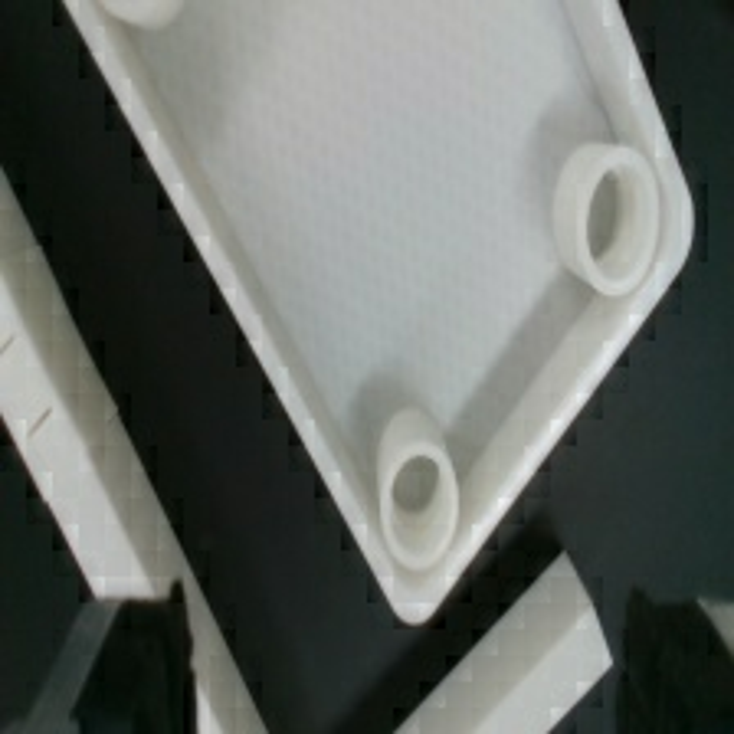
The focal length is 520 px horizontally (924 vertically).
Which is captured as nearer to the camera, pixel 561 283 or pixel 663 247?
pixel 663 247

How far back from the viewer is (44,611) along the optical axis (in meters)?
0.242

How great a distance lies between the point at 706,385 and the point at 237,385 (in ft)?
0.725

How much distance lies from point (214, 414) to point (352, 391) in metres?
0.062

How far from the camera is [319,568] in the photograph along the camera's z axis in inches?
9.76

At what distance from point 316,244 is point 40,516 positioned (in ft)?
0.470

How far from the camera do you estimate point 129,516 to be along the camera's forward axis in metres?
0.213

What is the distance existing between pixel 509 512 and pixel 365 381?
80 millimetres

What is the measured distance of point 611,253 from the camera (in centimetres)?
22.3

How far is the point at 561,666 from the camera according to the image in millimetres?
234

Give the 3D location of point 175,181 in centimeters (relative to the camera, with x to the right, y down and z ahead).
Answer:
(-7.4, -3.8, 19.5)

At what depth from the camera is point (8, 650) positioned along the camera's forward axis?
0.243 meters

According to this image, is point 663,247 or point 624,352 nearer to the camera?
point 663,247

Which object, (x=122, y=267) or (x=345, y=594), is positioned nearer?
(x=122, y=267)

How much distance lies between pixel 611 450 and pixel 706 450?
0.159ft

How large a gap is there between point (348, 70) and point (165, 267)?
9.1cm

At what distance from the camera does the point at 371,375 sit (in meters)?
0.235

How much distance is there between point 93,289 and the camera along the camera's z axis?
0.727 feet

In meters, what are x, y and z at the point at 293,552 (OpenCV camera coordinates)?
(-0.038, 0.051, 0.246)

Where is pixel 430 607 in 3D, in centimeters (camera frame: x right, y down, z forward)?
(2.5, 5.9, 22.0)

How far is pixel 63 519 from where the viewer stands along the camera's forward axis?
0.207 meters
